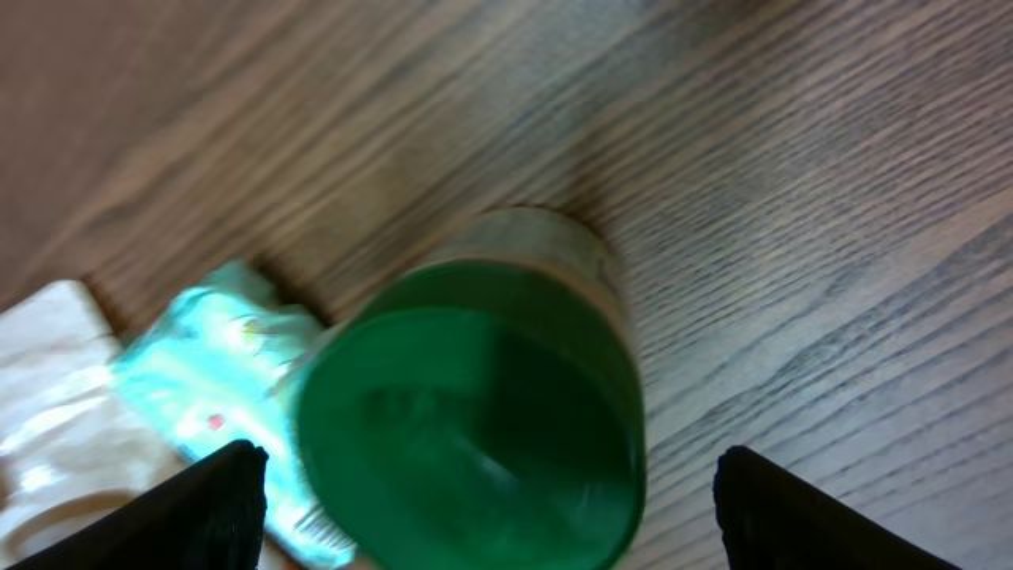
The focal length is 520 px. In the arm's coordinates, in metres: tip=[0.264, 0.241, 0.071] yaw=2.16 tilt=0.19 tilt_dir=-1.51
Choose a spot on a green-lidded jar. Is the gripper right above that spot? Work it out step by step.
Green-lidded jar: at (472, 402)
Spot straight below the gripper: (500, 471)
Gap right in the image ≈ -0.005 m
Gap up in the image ≈ 0.016 m
Image right, in the arm's axes = (cos(yaw), sin(yaw)) = (cos(2.16), sin(2.16)) = (-0.556, 0.831)
Image up, in the arm's axes = (-sin(yaw), cos(yaw)) = (-0.831, -0.556)
Move = gap right × image right + gap up × image up = -0.005 × (-0.556, 0.831) + 0.016 × (-0.831, -0.556) = (-0.011, -0.013) m
Goal = tip + move = (0.264, 0.241) + (-0.011, -0.013) = (0.253, 0.228) m
Length of the move = √((-0.011)² + (-0.013)²) = 0.017 m
Lined up (within 0.02 m)? 0.017 < 0.02, so yes
